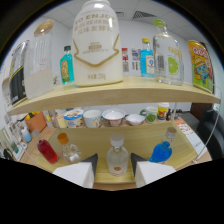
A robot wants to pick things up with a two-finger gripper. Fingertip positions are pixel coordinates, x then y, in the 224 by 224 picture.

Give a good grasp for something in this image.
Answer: [[106, 164], [125, 139]]

